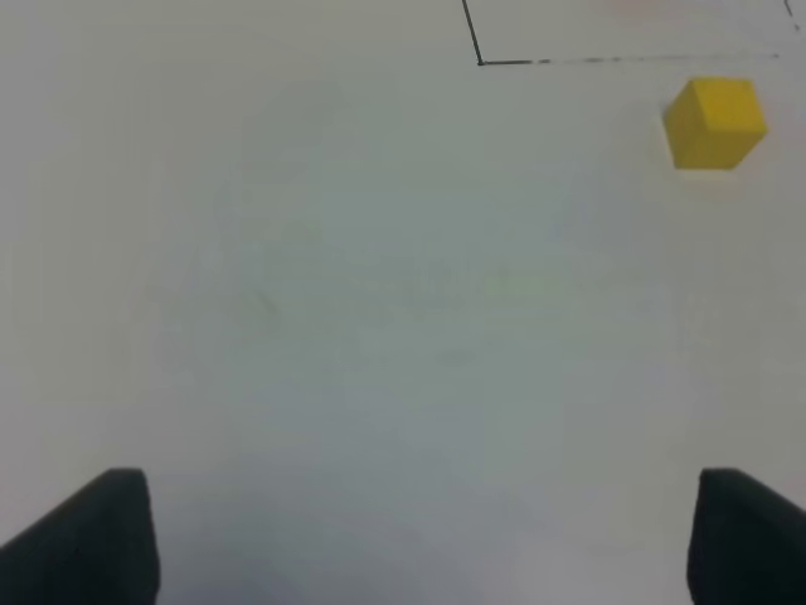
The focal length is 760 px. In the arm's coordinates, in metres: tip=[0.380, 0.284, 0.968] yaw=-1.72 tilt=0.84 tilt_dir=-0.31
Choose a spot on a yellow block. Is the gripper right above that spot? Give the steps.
Yellow block: pixel (714, 122)
Where the gripper would land: (324, 595)
Gap right in the image ≈ 0.215 m
Gap up in the image ≈ 0.258 m
Image right, in the arm's axes = (cos(yaw), sin(yaw)) = (cos(-1.72), sin(-1.72)) = (-0.149, -0.989)
Image up, in the arm's axes = (-sin(yaw), cos(yaw)) = (0.989, -0.149)
Move = gap right · image right + gap up · image up = 0.215 · (-0.149, -0.989) + 0.258 · (0.989, -0.149) = (0.223, -0.251) m
Target = tip + move = (0.380, 0.284) + (0.223, -0.251) = (0.603, 0.033) m
Length of the move = √(0.223² + (-0.251)²) = 0.336 m
Lined up (within 0.02 m)? 0.336 ≥ 0.02, so no
